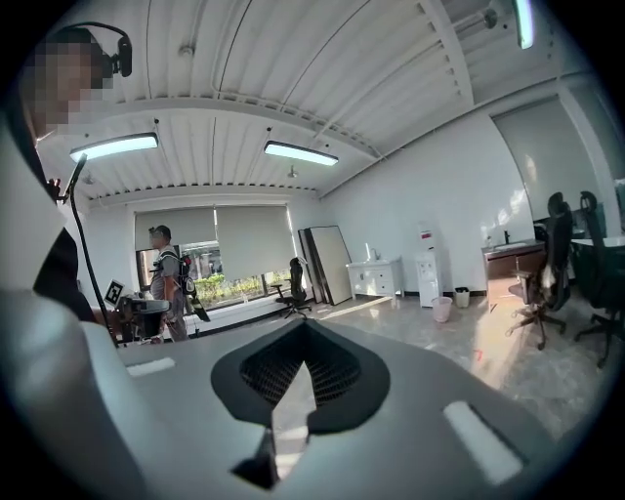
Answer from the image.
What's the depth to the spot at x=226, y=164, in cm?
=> 215.3 centimeters
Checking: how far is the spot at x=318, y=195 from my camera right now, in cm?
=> 410.9 centimeters
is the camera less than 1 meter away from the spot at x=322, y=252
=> no
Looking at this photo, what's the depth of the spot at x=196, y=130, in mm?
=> 1285 millimeters
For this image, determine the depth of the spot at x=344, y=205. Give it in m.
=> 3.638 meters
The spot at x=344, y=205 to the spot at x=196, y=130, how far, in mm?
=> 3311 millimeters
